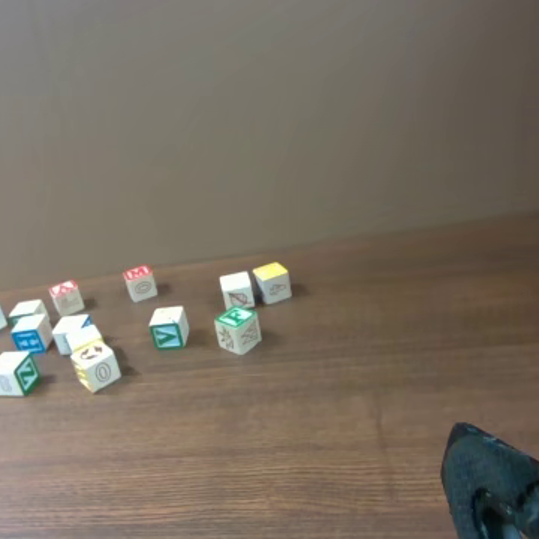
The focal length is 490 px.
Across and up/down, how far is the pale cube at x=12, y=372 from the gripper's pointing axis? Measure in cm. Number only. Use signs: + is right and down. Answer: [-17.9, 19.4]
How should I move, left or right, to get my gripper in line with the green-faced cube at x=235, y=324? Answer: right
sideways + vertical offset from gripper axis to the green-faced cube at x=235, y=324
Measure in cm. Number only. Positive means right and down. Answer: [2.1, 15.4]
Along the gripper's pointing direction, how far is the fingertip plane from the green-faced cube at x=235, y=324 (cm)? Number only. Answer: 30.2
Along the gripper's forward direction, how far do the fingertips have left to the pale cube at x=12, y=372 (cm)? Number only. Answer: 28.4
